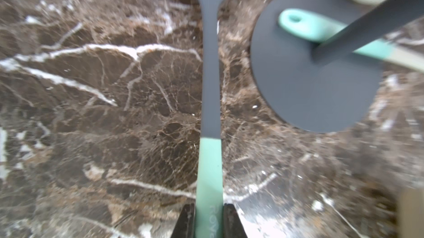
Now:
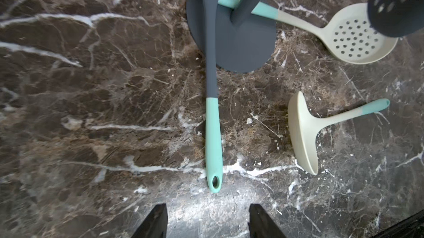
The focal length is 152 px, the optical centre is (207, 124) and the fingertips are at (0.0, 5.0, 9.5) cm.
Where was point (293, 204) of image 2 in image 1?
out of view
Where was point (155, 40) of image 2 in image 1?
[204, 79]
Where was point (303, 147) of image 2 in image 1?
out of view
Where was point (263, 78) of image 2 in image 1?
[349, 143]
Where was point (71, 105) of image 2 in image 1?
[97, 150]
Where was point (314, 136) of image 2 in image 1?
out of view
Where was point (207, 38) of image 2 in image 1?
[272, 80]
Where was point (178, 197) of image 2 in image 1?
out of view
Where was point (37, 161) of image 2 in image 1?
[51, 209]
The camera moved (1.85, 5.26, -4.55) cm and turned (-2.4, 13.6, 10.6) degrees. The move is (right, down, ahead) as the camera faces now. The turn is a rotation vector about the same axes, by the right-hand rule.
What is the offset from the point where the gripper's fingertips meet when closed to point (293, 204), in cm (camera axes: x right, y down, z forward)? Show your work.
Match in image 1: out of view, so can't triangulate
Depth by eye: about 22.5 cm
Right of the camera: about 12.8 cm
Down from the camera: about 11.1 cm
Offset = (right, down, depth) - fingertips = (12.8, 11.1, 22.5) - (0.0, 5.0, 9.5) = (12.8, 6.1, 13.0) cm
Between the fingers? no
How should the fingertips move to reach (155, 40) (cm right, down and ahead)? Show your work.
Match in image 1: (204, 79)
Lens distortion: small, but non-square pixels can throw off triangulation
Depth by eye: about 18.0 cm
Right of the camera: about -6.1 cm
Down from the camera: about -9.4 cm
Offset = (right, down, depth) - fingertips = (-6.1, -9.4, 18.0) - (0.0, 5.0, 9.5) = (-6.1, -14.4, 8.5) cm
Between the fingers? no
